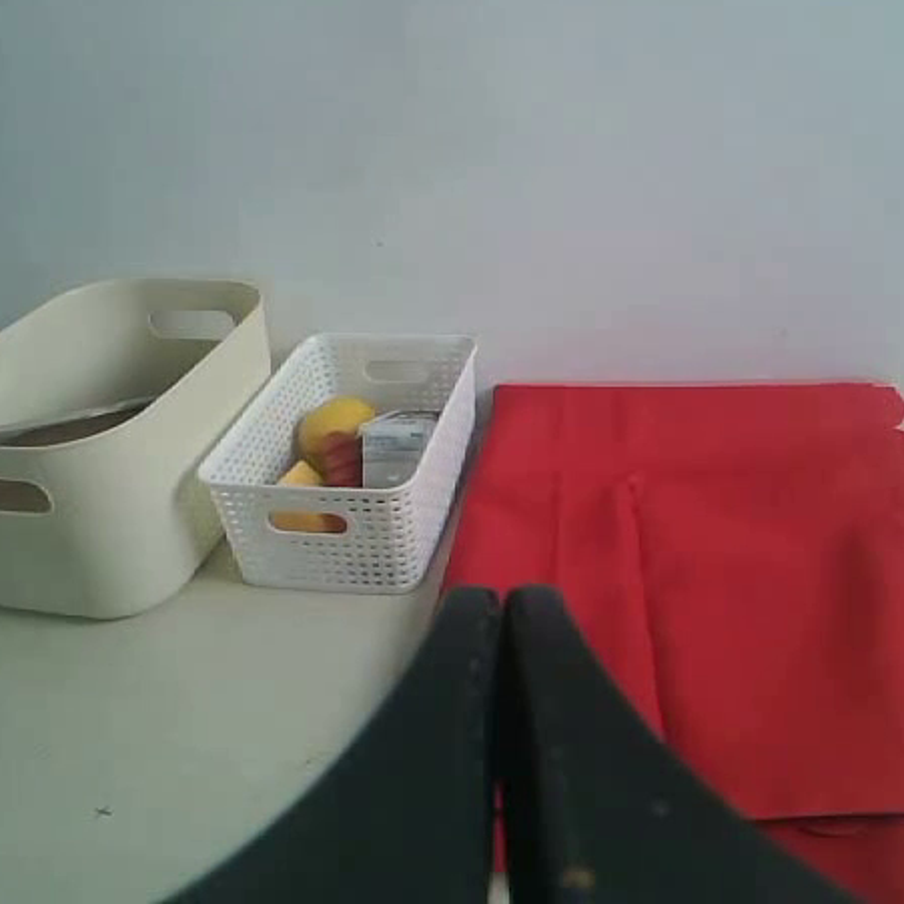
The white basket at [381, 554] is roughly 174 mm across.
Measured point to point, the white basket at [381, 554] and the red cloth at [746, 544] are 235 mm apart.
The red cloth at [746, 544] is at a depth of 640 mm.
